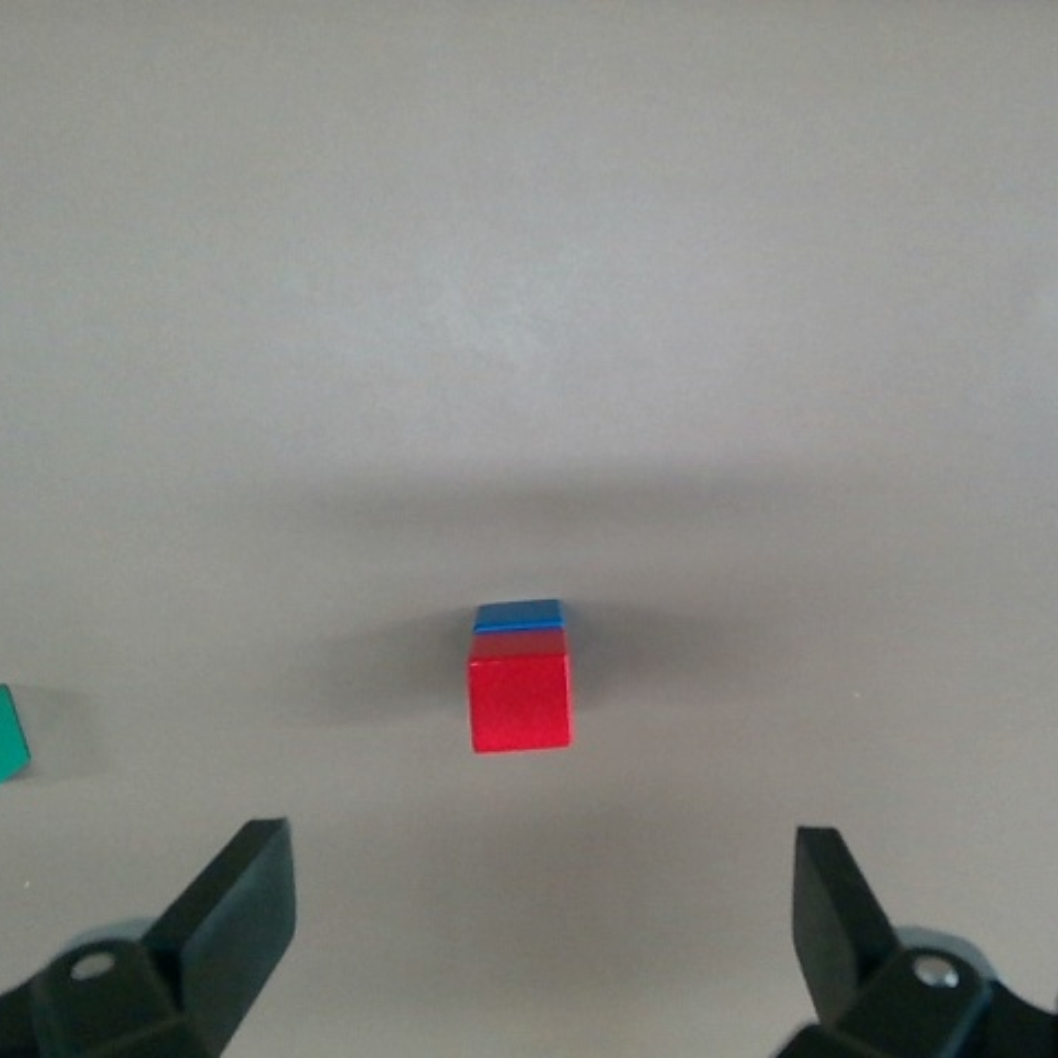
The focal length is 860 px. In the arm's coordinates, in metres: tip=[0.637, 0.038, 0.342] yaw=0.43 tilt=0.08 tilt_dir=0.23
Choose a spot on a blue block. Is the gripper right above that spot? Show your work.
Blue block: at (530, 616)
Where the gripper would land: (537, 557)
Offset right in the picture ≈ -0.004 m
Offset up in the picture ≈ -0.029 m
Picture right, in the arm's axes = (cos(yaw), sin(yaw)) = (cos(0.43), sin(0.43)) = (0.909, 0.417)
Picture up, in the arm's axes = (-sin(yaw), cos(yaw)) = (-0.417, 0.909)
Move = offset right × picture right + offset up × picture up = -0.004 × (0.909, 0.417) + (-0.029) × (-0.417, 0.909) = (0.008, -0.028) m
Target = tip + move = (0.637, 0.038) + (0.008, -0.028) = (0.645, 0.010) m
Distance to move = √(0.008² + (-0.028)²) = 0.029 m
Lined up (within 0.02 m)? 0.029 ≥ 0.02, so no
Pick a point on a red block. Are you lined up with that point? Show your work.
Red block: at (521, 682)
Where the gripper would land: (537, 557)
Offset right in the picture ≈ -0.009 m
Offset up in the picture ≈ -0.046 m
Picture right, in the arm's axes = (cos(yaw), sin(yaw)) = (cos(0.43), sin(0.43)) = (0.909, 0.417)
Picture up, in the arm's axes = (-sin(yaw), cos(yaw)) = (-0.417, 0.909)
Move = offset right × picture right + offset up × picture up = -0.009 × (0.909, 0.417) + (-0.046) × (-0.417, 0.909) = (0.011, -0.046) m
Target = tip + move = (0.637, 0.038) + (0.011, -0.046) = (0.648, -0.008) m
Distance to move = √(0.011² + (-0.046)²) = 0.047 m
Lined up (within 0.02 m)? 0.047 ≥ 0.02, so no
